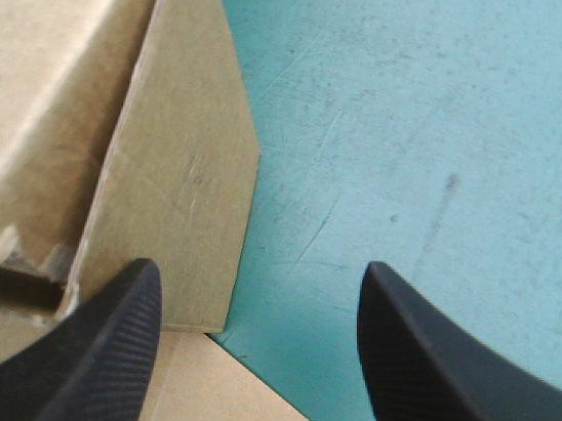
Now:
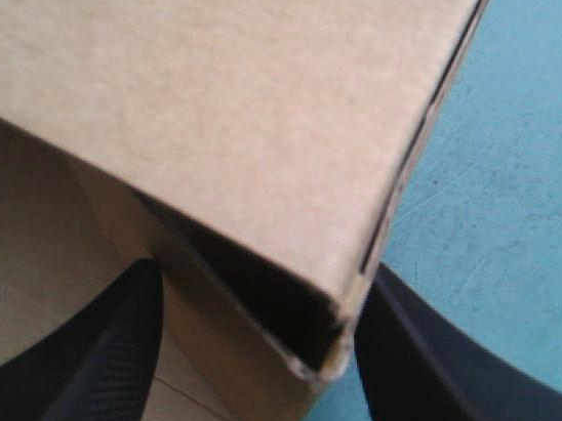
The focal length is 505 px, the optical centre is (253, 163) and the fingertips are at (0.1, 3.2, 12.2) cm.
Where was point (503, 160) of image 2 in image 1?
[350, 16]
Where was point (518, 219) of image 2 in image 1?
[367, 69]
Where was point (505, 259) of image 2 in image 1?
[357, 108]
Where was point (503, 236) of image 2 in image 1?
[354, 87]
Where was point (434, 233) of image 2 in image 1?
[295, 98]
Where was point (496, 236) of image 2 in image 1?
[349, 88]
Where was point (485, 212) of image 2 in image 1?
[338, 69]
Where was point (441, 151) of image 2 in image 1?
[294, 19]
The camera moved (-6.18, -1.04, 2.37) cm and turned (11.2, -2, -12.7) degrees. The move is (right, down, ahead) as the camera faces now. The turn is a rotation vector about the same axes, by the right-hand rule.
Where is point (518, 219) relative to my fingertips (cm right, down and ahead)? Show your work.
Same point in image 1: (367, 69)
Lens distortion: small
Without the rotation = (367, 69) rotated by (-11.2, 2, 12.7) degrees = (391, 197)
Shift in x = 391 − 518 = -127 px
Pixels from centre = 391 − 253 = 138 px
Depth = (focal length × move right − pixels from centre × move ahead) ÷ shift = (505 × (-6.18) − 138 × 2.37) ÷ (-127) = (-3120.9 − 327.06) ÷ (-127) = -3447.96 ÷ (-127) = 27.1 cm
Right of the camera ≈ 14.0 cm
Down from the camera ≈ 3.0 cm
From the fingertips = (right, down, depth) − fingertips = (14.0, 3.0, 27.1) − (0.1, 3.2, 12.2) = (13.9, -0.2, 14.9) cm
Between the fingers? no
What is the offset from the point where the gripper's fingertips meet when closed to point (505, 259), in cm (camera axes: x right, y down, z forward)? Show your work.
Same point in image 1: (357, 108)
Lens distortion: small
Without the rotation = (357, 108) rotated by (-11.2, 2, 12.7) degrees = (374, 233)
Shift in x = 374 − 505 = -131 px
Pixels from centre = 374 − 253 = 121 px
Depth = (focal length × move right − pixels from centre × move ahead) ÷ shift = (505 × (-6.18) − 121 × 2.37) ÷ (-131) = (-3120.9 − 286.77) ÷ (-131) = -3407.67 ÷ (-131) = 26.0 cm
Right of the camera ≈ 12.8 cm
Down from the camera ≈ 4.9 cm
From the fingertips = (right, down, depth) − fingertips = (12.8, 4.9, 26.0) − (0.1, 3.2, 12.2) = (12.7, 1.7, 13.8) cm
Between the fingers? no
